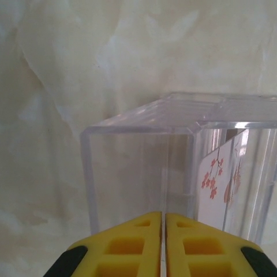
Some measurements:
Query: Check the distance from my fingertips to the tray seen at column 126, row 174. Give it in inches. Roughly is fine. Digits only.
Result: 2
